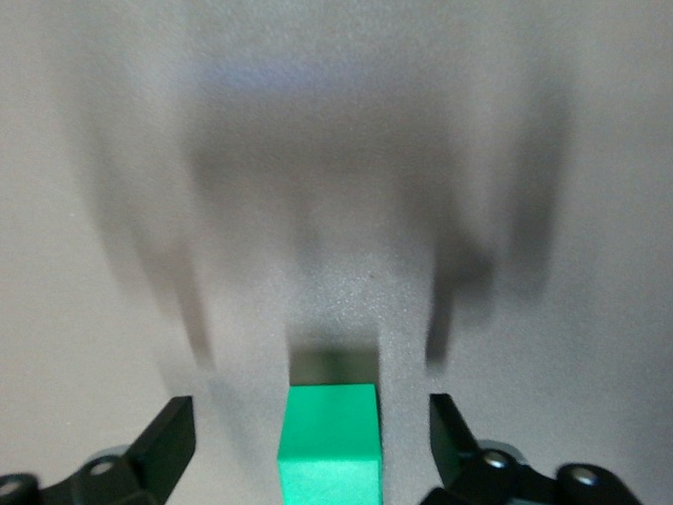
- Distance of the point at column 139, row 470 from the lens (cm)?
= 11.2
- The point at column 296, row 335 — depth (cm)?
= 15.8
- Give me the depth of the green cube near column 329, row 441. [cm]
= 13.7
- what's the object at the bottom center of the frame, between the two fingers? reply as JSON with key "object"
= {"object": "green block"}
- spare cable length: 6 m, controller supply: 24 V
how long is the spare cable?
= The spare cable is 6 m long.
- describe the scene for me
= A plain light grey surface fills most of the view, with soft dark shadows cast across it. A green block sits at the bottom center, between two black gripper fingers coming in from the lower left and lower right.
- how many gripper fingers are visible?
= two fingers
